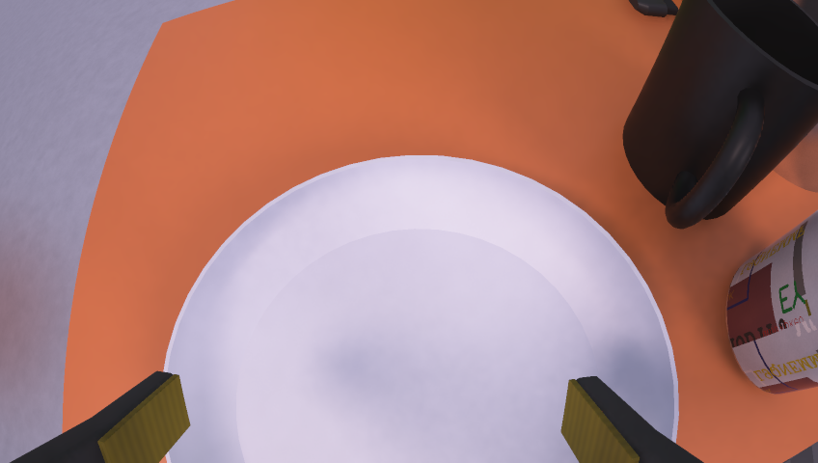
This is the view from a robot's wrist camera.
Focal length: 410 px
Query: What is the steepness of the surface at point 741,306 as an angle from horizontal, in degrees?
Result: 90
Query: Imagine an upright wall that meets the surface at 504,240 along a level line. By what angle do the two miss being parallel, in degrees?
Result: 64
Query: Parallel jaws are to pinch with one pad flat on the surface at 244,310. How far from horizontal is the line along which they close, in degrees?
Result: 61
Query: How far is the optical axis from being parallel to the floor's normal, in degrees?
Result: 25
